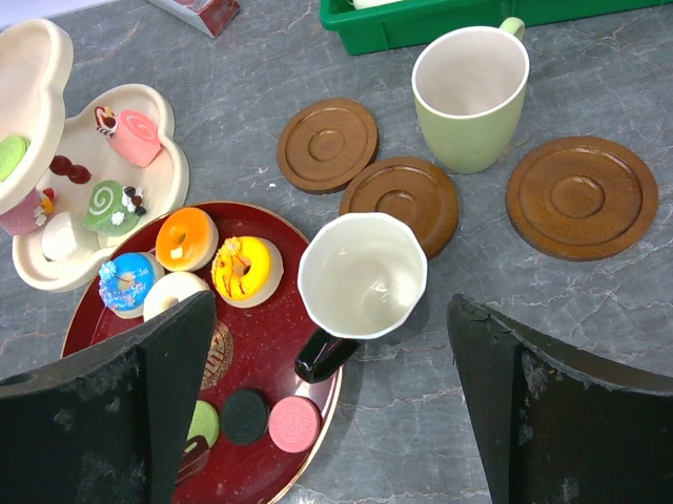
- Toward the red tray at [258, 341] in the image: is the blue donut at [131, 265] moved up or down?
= down
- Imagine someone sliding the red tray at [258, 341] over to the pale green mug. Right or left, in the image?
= right
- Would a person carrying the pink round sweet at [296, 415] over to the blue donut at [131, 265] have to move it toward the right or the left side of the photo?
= left
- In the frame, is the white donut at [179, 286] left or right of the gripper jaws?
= left
